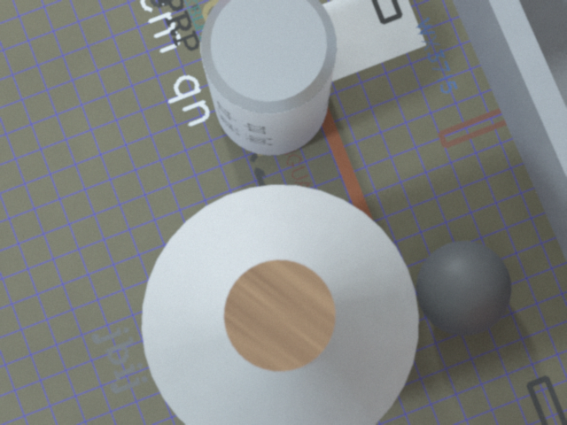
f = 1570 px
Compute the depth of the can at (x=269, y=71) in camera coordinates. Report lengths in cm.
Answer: 60.7
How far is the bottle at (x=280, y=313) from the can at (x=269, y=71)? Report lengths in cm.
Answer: 20.3
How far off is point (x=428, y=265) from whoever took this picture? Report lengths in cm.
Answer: 70.3
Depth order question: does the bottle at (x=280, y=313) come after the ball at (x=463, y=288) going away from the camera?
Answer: No.
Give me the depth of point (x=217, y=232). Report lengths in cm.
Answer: 48.2
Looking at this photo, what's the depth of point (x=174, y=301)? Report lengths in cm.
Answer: 47.8
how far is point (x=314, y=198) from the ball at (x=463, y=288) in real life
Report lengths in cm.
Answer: 20.9
